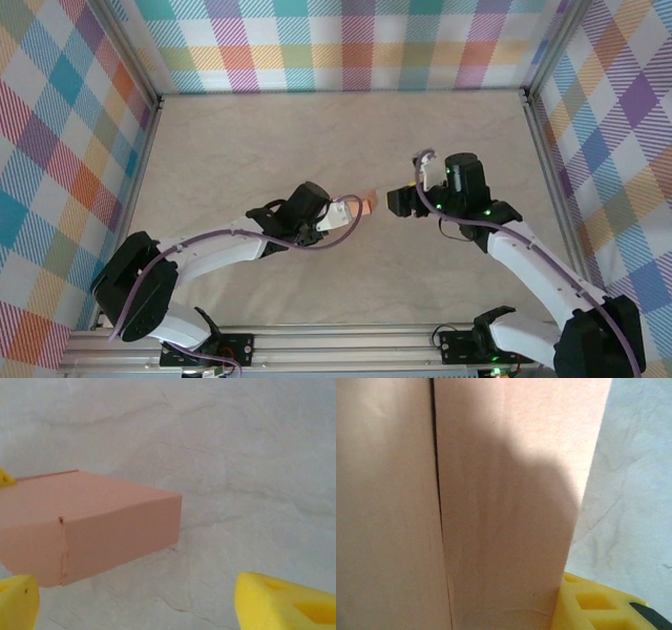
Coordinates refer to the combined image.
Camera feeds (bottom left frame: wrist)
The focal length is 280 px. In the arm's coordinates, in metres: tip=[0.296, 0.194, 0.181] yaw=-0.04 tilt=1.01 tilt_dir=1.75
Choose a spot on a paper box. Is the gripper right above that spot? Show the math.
Paper box: at (92, 524)
Spot straight below the gripper: (199, 617)
Offset right in the image ≈ -0.040 m
Offset up in the image ≈ 0.042 m
Image right, in the arm's axes = (cos(yaw), sin(yaw)) = (cos(-0.04), sin(-0.04)) = (0.999, -0.040)
Image up, in the arm's axes = (-sin(yaw), cos(yaw)) = (0.040, 0.999)
Move = offset right · image right + offset up · image up = -0.040 · (0.999, -0.040) + 0.042 · (0.040, 0.999) = (-0.038, 0.044) m
New position = tip + move = (0.296, 0.194) + (-0.038, 0.044) = (0.258, 0.238) m
Distance to move = √((-0.038)² + 0.044²) = 0.058 m
Lined up (within 0.02 m)? 0.058 ≥ 0.02, so no
